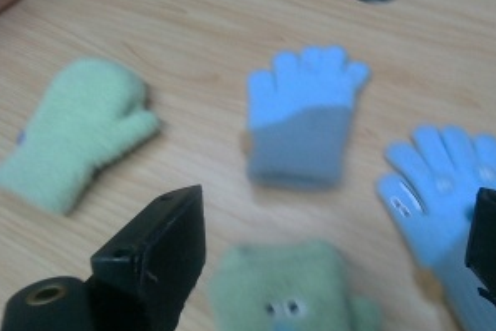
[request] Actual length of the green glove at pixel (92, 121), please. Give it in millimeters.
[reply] Around 105 millimeters long.
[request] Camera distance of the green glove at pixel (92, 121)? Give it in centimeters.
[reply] Its depth is about 23 centimeters.
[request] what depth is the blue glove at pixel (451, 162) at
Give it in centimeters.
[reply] 23 centimeters, roughly.
